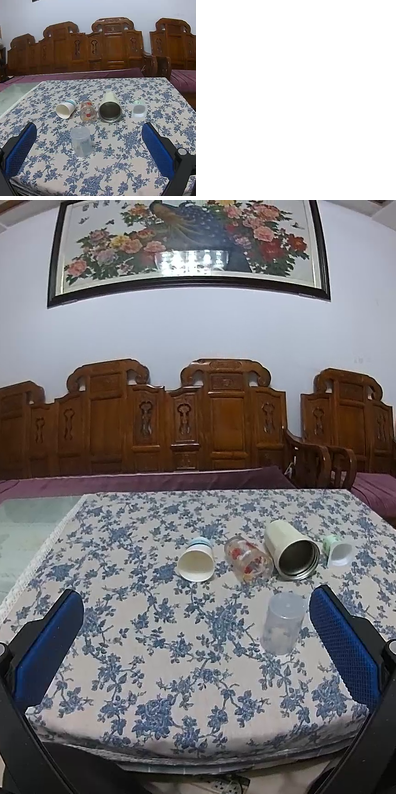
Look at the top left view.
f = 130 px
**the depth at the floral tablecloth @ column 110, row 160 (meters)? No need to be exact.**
approximately 0.34 meters

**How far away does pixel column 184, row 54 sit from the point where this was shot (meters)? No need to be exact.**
approximately 1.32 meters

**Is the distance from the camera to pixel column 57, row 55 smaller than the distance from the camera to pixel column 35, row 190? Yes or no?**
no

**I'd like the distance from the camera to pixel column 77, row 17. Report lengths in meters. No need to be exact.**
approximately 1.43 meters

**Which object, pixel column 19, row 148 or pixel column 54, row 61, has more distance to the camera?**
pixel column 54, row 61

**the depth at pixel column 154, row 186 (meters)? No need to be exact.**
approximately 0.25 meters

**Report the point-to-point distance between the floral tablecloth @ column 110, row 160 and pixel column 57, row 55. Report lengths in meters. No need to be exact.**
approximately 1.58 meters

